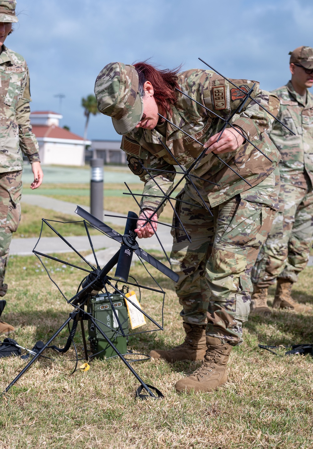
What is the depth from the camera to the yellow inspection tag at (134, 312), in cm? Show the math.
Edges: (129, 291), (139, 326)
Real size across the view ≈ 25.8 cm
Size in the image = √((139 − 129)² + (326 − 291)²) = 36 px
Focal length ≈ 460 px
Depth = focal length × real size ÷ size in the image = 460 × 25.8 ÷ 36 = 329.7 cm
